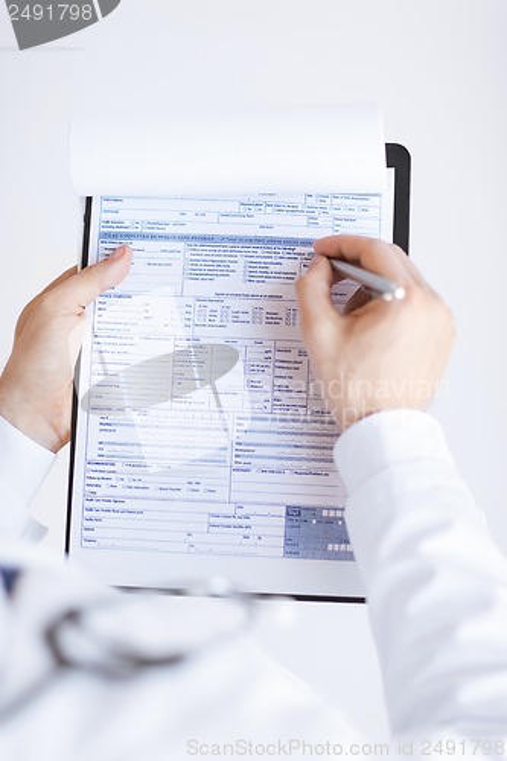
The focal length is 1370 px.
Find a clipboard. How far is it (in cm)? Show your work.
Pixel: (221, 522)
Edge pixels: (148, 586), (395, 143)
Size in pixels = √((395 − 148)² + (586 − 143)²) = 507 px
Actual size ≈ 35.8 cm
Depth = focal length × actual size / size in pixels = 1370 × 35.8 / 507 = 96.7 cm
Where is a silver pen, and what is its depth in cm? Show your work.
Pixel: (370, 280)
Edge pixels: (329, 261), (402, 297)
Size in pixels = √((402 − 329)² + (297 − 261)²) = 81 px
Actual size ≈ 5.2 cm
Depth = focal length × actual size / size in pixels = 1370 × 5.2 / 81 = 88.0 cm
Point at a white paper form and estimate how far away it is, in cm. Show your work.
Pixel: (212, 388)
Edge pixels: (189, 576), (230, 160)
Size in pixels = √((230 − 189)² + (576 − 160)²) = 418 px
Actual size ≈ 29.5 cm
Depth = focal length × actual size / size in pixels = 1370 × 29.5 / 418 = 96.7 cm
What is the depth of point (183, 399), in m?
0.972
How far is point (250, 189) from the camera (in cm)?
95.6
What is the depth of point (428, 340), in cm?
86.4
